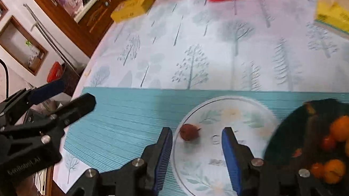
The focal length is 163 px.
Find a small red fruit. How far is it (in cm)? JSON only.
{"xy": [188, 132], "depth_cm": 26.1}
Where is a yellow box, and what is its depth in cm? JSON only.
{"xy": [132, 9], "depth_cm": 55.0}
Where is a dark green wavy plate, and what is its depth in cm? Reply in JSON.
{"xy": [283, 137], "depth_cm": 21.4}
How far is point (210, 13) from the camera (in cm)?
44.2
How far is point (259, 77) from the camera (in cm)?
30.0
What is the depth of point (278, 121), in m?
0.25
